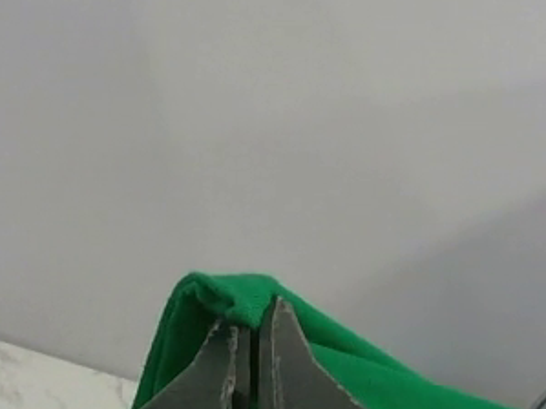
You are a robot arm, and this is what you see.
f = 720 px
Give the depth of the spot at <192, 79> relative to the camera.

84.0 centimetres.

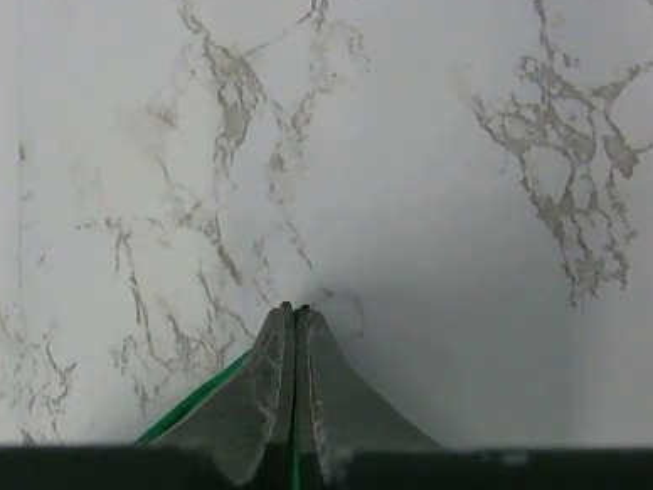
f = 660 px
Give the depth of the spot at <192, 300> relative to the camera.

16.8 centimetres.

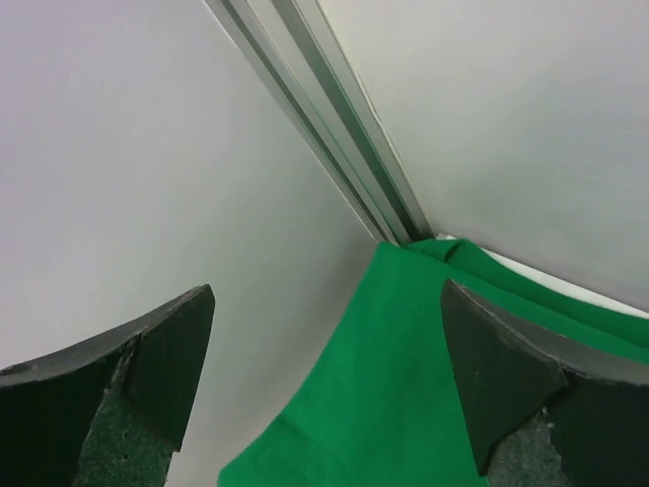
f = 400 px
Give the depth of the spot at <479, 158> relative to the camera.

18.7 centimetres.

